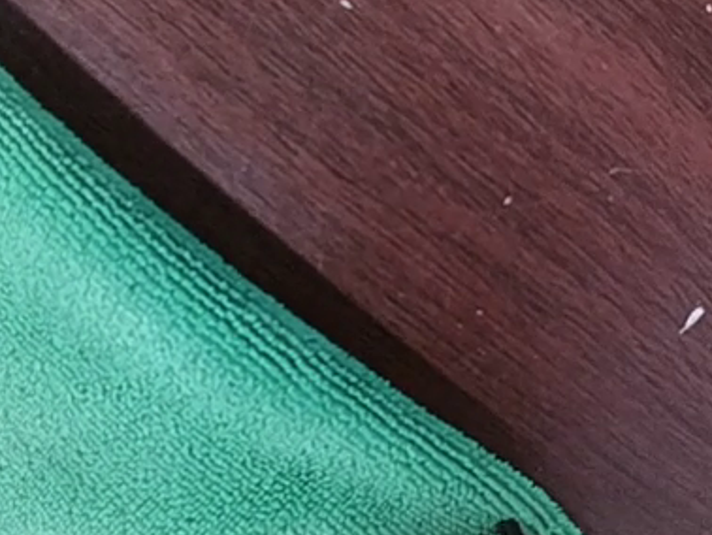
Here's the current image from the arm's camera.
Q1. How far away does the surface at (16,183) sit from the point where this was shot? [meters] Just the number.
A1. 0.085

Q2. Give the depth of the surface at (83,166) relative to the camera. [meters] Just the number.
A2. 0.086

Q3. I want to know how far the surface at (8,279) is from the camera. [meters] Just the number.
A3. 0.088

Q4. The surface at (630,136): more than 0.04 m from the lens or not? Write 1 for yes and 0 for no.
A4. 1

